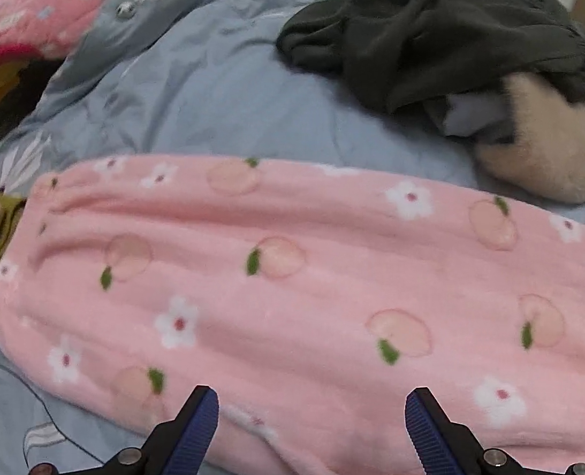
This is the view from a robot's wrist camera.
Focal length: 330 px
Camera-wise, the spot at pixel (362, 174) or the spot at pixel (393, 359), which is closer? the spot at pixel (393, 359)
How far from the camera would you say the spot at pixel (91, 217) is, in centimeters? 23.2 centimeters
depth from camera for the spot at pixel (481, 165)
[centimeters] 26.3 centimeters
For this image, determine the depth of the spot at pixel (220, 202). [centimeters] 23.3 centimeters
What is the distance between the camera and the spot at pixel (319, 358), in centimeters? 16.9 centimeters
What's the range from the camera to the spot at pixel (525, 288), in centimeters? 18.2 centimeters
